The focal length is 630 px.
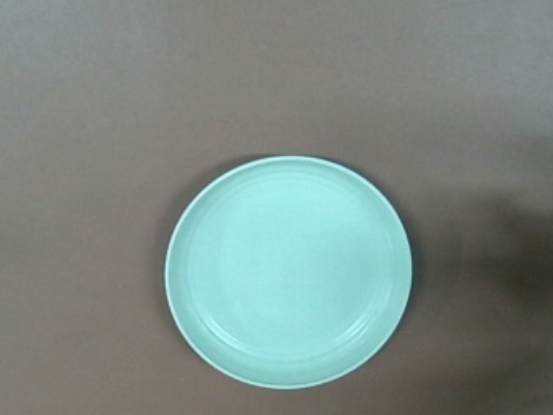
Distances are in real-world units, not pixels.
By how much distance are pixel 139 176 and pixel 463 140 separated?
0.853 ft

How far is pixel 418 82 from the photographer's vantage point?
1.626 ft

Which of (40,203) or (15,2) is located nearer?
(15,2)

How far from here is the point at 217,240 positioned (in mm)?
511

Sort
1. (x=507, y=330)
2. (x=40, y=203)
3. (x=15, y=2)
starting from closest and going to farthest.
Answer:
(x=15, y=2) < (x=40, y=203) < (x=507, y=330)

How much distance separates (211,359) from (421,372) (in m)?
0.191

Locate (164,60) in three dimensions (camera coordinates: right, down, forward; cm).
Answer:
(-8.5, -11.0, 48.4)

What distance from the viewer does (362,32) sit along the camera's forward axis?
0.486m

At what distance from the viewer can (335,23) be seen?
483 millimetres

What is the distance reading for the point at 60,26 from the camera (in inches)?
18.71

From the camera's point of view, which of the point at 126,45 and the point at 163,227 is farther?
the point at 163,227

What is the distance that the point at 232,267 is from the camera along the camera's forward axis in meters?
0.518

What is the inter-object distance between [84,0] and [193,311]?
9.93 inches

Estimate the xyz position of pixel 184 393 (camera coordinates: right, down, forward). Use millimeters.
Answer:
(-84, 168, 548)

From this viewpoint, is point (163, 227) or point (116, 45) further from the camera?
point (163, 227)

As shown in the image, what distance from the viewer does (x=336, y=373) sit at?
0.524 metres

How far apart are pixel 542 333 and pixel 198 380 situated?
309mm

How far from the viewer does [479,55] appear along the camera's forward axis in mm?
493

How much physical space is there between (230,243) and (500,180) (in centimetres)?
22.5

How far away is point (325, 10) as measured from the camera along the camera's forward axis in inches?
18.94

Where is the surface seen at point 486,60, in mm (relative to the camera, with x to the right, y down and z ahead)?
(159, -111, 494)

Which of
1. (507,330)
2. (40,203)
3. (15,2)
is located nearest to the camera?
(15,2)

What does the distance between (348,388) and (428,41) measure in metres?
0.298
